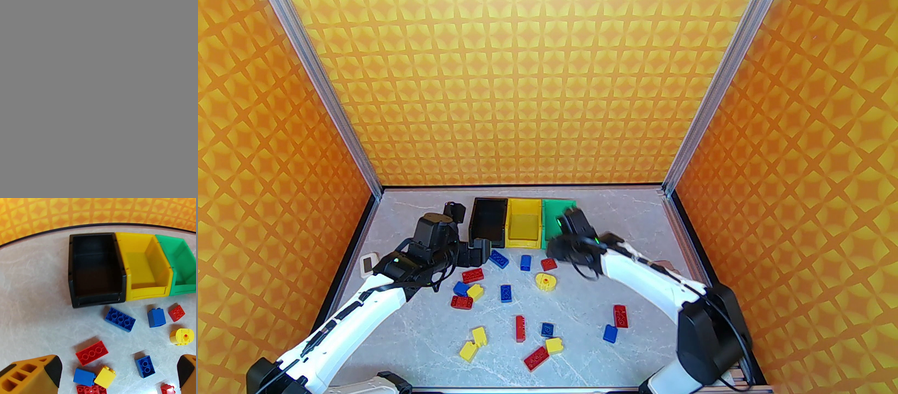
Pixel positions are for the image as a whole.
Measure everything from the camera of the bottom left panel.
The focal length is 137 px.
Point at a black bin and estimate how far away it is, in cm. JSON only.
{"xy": [96, 300], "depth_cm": 29.8}
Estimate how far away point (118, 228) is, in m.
0.461
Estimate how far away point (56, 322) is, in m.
0.295
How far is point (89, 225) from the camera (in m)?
0.467
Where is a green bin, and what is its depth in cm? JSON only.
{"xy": [182, 287], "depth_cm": 34.7}
